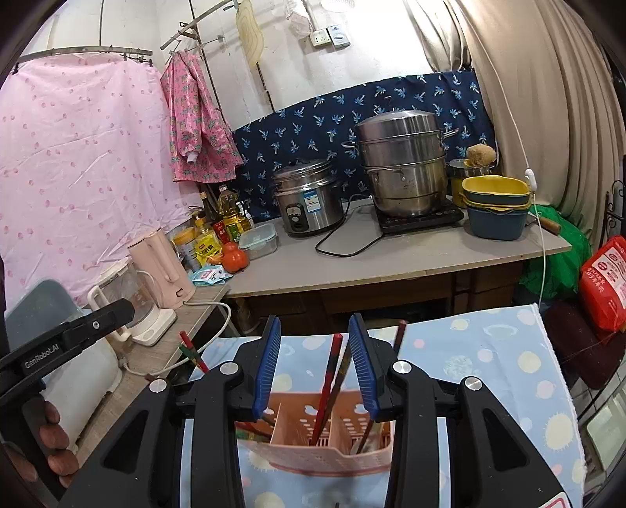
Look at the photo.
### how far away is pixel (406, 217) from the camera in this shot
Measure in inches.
It's roughly 28.3in from the lens.

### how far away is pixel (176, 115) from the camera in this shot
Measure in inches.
It's roughly 31.9in from the lens.

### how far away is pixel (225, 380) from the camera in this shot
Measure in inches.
It's roughly 2.7in from the lens.

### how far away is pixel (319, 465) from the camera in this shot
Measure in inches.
It's roughly 8.3in from the lens.

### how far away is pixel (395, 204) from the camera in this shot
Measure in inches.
It's roughly 28.0in from the lens.

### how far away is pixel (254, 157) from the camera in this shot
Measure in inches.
It's roughly 42.3in from the lens.

